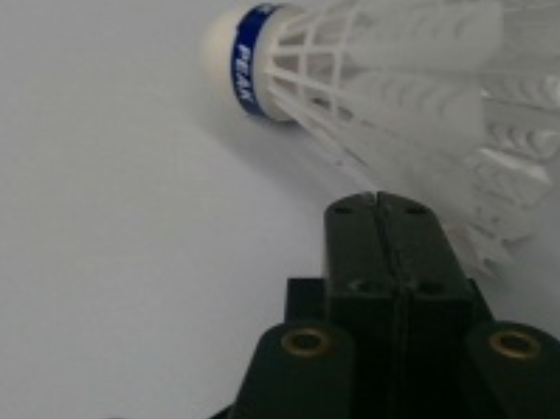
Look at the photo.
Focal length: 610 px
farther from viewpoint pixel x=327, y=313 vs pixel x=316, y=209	pixel x=316, y=209
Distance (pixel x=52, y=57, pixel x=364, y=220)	4 inches
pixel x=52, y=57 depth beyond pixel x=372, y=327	4 inches
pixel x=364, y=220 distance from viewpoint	4 inches
